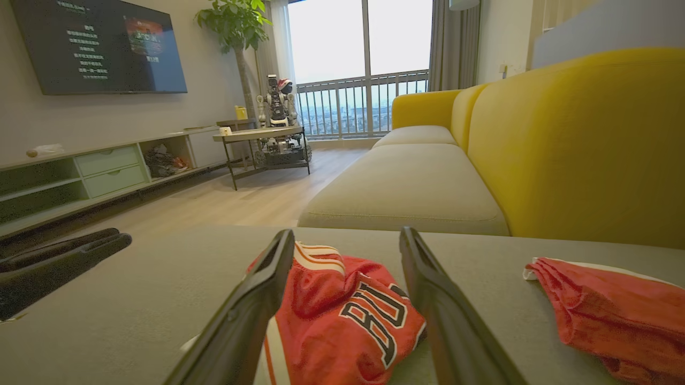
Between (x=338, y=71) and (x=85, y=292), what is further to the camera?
(x=338, y=71)

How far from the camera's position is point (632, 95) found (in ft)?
1.38

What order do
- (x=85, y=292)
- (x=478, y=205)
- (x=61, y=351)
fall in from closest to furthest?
(x=61, y=351), (x=85, y=292), (x=478, y=205)

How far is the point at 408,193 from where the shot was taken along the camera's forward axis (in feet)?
2.45

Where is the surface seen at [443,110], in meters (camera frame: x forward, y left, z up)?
(2.600, -0.993, 1.018)

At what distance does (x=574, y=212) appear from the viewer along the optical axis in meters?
0.51

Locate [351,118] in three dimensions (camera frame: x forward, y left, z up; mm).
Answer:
(4076, -138, 1466)

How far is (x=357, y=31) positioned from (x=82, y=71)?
3.15 m

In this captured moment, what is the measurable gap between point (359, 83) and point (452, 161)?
3254 mm

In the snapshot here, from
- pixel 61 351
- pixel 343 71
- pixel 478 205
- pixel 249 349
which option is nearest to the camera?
pixel 249 349

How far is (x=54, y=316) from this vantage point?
354 millimetres

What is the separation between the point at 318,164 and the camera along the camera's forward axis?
119.38 inches

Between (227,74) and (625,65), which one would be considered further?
(227,74)

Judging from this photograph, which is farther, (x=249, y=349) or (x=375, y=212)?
(x=375, y=212)

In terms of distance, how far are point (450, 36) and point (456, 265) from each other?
370.1 cm

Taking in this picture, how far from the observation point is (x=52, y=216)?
156.9 centimetres

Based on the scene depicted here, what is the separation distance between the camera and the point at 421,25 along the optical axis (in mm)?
3346

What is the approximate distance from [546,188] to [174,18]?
11.546ft

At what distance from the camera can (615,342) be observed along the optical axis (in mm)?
201

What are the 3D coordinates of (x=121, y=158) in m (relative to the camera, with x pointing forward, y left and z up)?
(1.924, 1.648, 0.416)

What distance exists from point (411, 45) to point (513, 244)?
3870mm

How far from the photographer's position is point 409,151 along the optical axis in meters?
1.34

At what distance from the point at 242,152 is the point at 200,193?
3.871 feet
